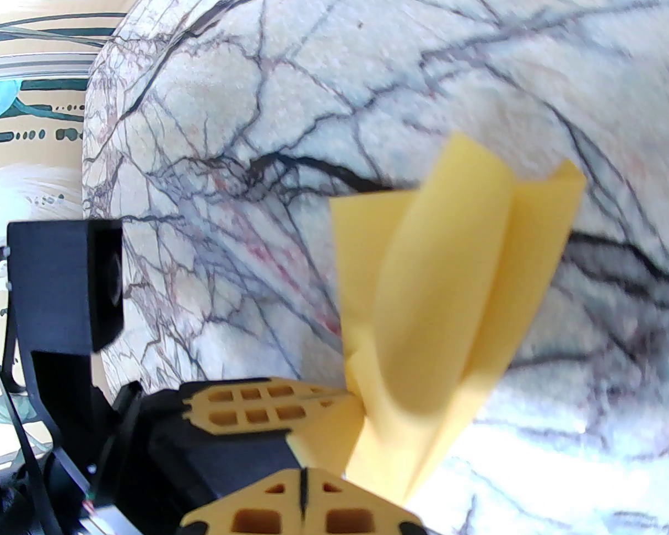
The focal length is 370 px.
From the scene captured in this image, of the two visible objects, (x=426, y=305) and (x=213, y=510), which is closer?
(x=213, y=510)

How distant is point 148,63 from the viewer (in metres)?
0.239

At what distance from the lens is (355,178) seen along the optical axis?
0.129 metres

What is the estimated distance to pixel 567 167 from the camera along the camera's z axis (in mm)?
81

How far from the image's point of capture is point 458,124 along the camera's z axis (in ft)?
0.330

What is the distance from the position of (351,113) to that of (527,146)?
0.210 ft

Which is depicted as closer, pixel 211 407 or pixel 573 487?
pixel 573 487

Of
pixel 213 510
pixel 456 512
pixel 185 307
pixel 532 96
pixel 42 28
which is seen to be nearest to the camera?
pixel 213 510

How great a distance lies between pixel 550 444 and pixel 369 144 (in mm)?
118

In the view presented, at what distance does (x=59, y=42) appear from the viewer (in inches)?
13.47

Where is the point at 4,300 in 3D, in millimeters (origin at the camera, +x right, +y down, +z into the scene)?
(-517, 51, 396)

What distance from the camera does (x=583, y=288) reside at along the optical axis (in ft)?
0.271

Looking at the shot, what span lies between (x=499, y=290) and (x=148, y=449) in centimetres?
11.9

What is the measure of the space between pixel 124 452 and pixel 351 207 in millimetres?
114

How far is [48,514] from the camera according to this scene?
80 millimetres

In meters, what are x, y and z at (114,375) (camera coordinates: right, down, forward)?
(-0.308, 0.153, 0.438)

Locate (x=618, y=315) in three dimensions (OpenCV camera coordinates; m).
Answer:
(0.078, 0.012, 0.076)

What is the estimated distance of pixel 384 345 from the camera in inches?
4.55

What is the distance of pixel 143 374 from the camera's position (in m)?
0.330

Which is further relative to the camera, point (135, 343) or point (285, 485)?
point (135, 343)

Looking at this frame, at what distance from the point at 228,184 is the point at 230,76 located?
59 millimetres

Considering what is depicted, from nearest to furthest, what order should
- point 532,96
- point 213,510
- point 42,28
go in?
1. point 213,510
2. point 532,96
3. point 42,28

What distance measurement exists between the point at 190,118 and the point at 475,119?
0.564ft
